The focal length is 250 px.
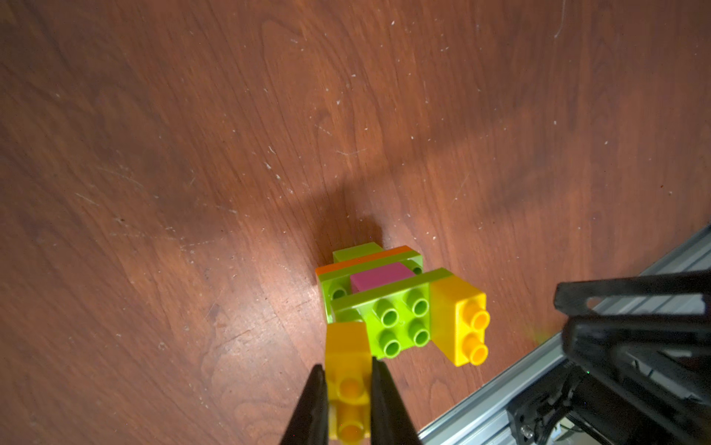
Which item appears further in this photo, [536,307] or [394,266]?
[536,307]

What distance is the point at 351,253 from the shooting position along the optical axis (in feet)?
0.566

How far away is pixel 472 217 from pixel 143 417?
10.87 inches

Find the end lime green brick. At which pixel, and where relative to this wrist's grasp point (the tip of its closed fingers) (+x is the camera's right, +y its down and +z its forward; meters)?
(400, 323), offset (0.025, -0.007, 0.029)

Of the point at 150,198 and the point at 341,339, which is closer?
the point at 341,339

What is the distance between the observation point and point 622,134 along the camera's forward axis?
0.238 metres

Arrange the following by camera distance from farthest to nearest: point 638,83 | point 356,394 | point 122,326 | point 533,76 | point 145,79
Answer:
1. point 638,83
2. point 533,76
3. point 122,326
4. point 145,79
5. point 356,394

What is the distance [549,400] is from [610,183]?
24.0 cm

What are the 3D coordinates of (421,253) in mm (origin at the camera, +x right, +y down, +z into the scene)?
(58, 18, 200)

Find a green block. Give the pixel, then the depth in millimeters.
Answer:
(385,300), 120 millimeters

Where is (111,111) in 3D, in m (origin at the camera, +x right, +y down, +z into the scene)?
(-0.120, -0.056, 0.125)

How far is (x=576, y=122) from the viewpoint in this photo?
218mm

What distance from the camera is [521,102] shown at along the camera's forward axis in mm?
196

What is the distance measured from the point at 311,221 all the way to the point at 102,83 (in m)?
0.123

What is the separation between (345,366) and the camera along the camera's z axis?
0.079 m

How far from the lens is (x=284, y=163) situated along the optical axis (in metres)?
0.155

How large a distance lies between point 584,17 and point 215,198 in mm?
301

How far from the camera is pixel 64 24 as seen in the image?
113 millimetres

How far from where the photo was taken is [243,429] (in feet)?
0.631
